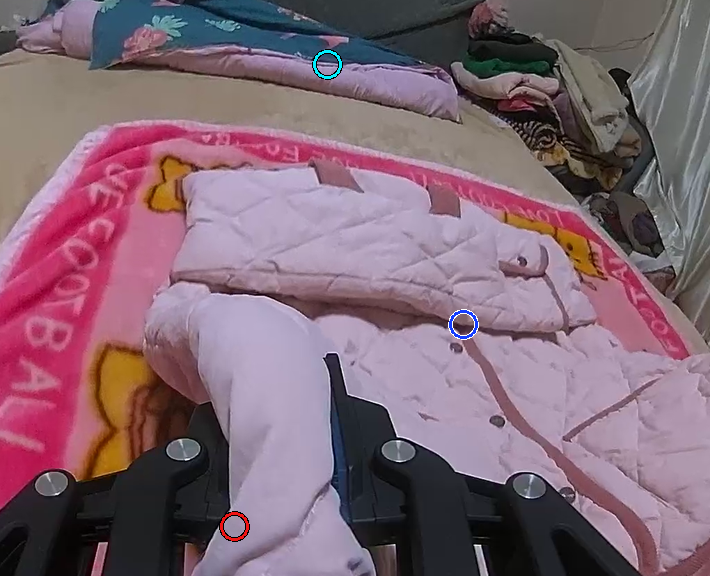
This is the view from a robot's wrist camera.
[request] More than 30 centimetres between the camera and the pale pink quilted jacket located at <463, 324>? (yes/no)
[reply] Yes.
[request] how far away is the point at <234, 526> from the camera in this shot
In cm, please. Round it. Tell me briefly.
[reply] Depth: 6 centimetres.
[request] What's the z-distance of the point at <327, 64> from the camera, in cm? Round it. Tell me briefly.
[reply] The camera is 122 centimetres from the point at <327, 64>.
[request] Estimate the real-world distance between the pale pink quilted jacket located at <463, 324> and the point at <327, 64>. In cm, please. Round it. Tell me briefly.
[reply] About 110 centimetres.
